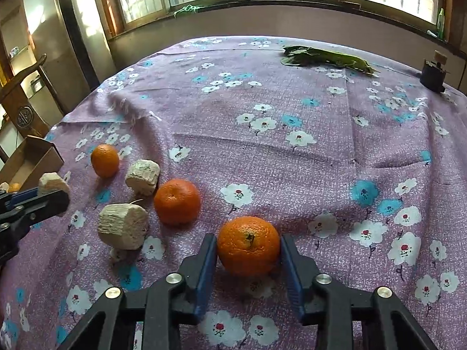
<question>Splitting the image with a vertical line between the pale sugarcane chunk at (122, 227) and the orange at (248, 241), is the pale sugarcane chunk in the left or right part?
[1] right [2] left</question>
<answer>2</answer>
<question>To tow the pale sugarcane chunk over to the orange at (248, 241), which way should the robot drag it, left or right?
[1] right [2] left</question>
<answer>1</answer>
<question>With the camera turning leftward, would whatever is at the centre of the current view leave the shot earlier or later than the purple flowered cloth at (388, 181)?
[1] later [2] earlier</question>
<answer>1</answer>
